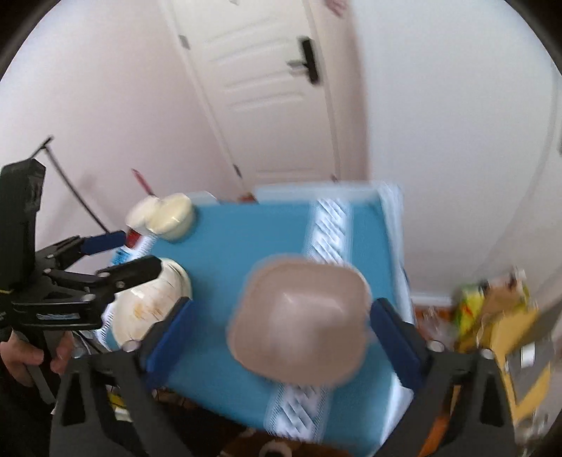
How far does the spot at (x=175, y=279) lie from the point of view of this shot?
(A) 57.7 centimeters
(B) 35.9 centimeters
(B) 35.9 centimeters
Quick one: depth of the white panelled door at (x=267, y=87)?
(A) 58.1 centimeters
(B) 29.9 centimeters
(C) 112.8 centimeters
(C) 112.8 centimeters
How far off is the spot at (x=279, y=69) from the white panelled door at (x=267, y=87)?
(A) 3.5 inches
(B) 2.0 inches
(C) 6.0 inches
(C) 6.0 inches
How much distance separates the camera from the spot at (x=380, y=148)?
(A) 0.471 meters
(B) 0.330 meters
(A) 0.471 meters
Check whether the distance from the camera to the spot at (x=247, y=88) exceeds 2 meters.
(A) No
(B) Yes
(A) No
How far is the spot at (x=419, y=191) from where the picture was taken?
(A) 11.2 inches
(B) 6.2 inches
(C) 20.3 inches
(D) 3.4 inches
(C) 20.3 inches
